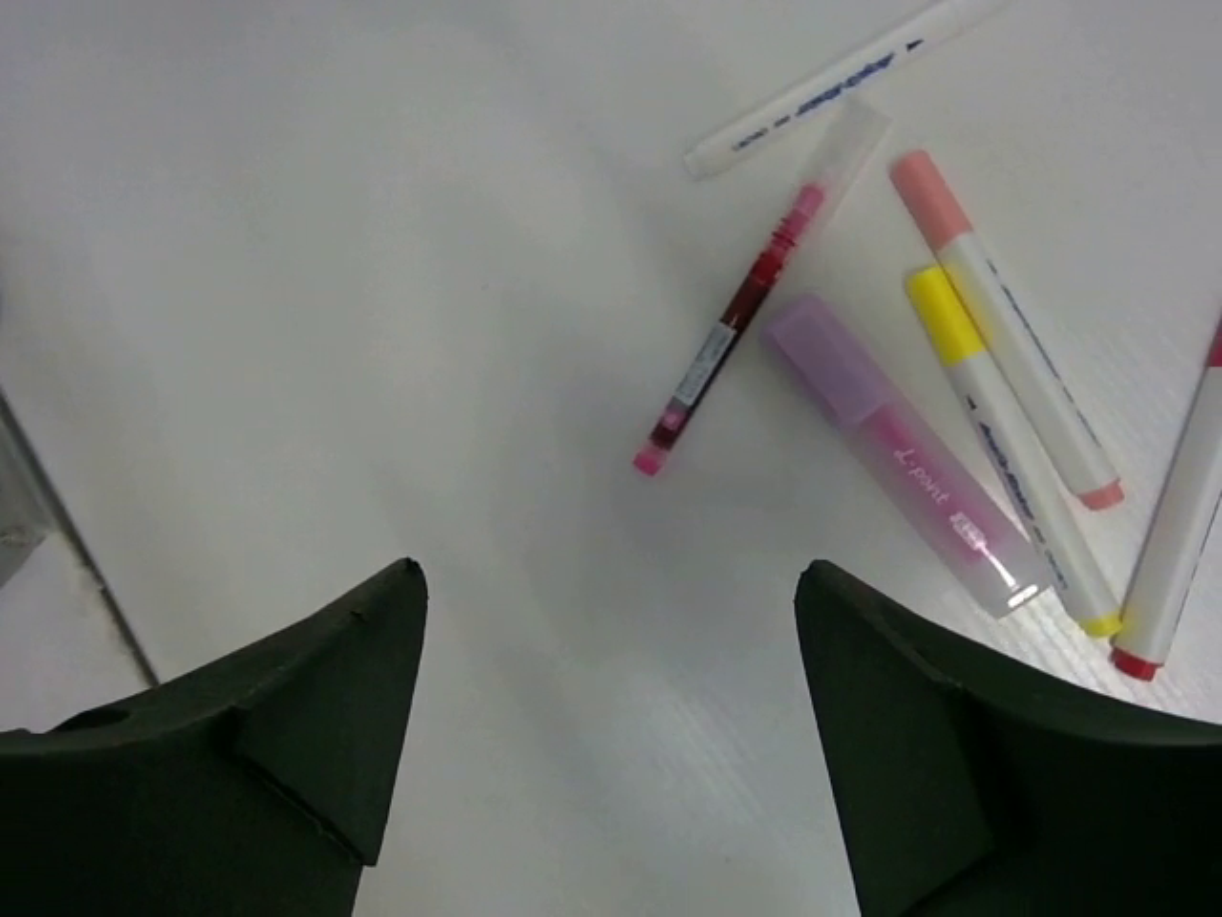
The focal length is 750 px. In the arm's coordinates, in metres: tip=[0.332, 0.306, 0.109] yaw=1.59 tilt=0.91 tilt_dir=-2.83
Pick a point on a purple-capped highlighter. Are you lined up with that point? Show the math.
Purple-capped highlighter: at (940, 497)
Spot straight below the gripper: (734, 529)
Error right in the picture: about 0.066 m
Error up in the picture: about 0.012 m
Picture right, in the arm's axes = (cos(yaw), sin(yaw)) = (cos(1.59), sin(1.59)) = (-0.019, 1.000)
Picture up, in the arm's axes = (-sin(yaw), cos(yaw)) = (-1.000, -0.019)
Move = error right * picture right + error up * picture up = 0.066 * (-0.019, 1.000) + 0.012 * (-1.000, -0.019) = (-0.013, 0.066) m
Target = tip + move = (0.332, 0.306) + (-0.013, 0.066) = (0.319, 0.372) m
Distance to move = sqrt((-0.013)^2 + 0.066^2) = 0.067 m
Lined up (within 0.02 m)? 0.067 >= 0.02, so no
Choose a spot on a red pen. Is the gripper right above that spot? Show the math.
Red pen: at (850, 138)
Spot straight below the gripper: (734, 529)
Error right in the picture: about 0.040 m
Error up in the picture: about 0.129 m
Picture right, in the arm's axes = (cos(yaw), sin(yaw)) = (cos(1.59), sin(1.59)) = (-0.019, 1.000)
Picture up, in the arm's axes = (-sin(yaw), cos(yaw)) = (-1.000, -0.019)
Move = error right * picture right + error up * picture up = 0.040 * (-0.019, 1.000) + 0.129 * (-1.000, -0.019) = (-0.130, 0.038) m
Target = tip + move = (0.332, 0.306) + (-0.130, 0.038) = (0.202, 0.344) m
Distance to move = sqrt((-0.130)^2 + 0.038^2) = 0.135 m
Lined up (within 0.02 m)? 0.135 >= 0.02, so no
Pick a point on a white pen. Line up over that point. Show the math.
White pen: at (999, 421)
Spot straight below the gripper: (734, 529)
Error right in the picture: about 0.084 m
Error up in the picture: about 0.035 m
Picture right, in the arm's axes = (cos(yaw), sin(yaw)) = (cos(1.59), sin(1.59)) = (-0.019, 1.000)
Picture up, in the arm's axes = (-sin(yaw), cos(yaw)) = (-1.000, -0.019)
Move = error right * picture right + error up * picture up = 0.084 * (-0.019, 1.000) + 0.035 * (-1.000, -0.019) = (-0.037, 0.083) m
Target = tip + move = (0.332, 0.306) + (-0.037, 0.083) = (0.295, 0.389) m
Distance to move = sqrt((-0.037)^2 + 0.083^2) = 0.091 m
Lined up before moving (within 0.02 m)? 0.091 >= 0.02, so no
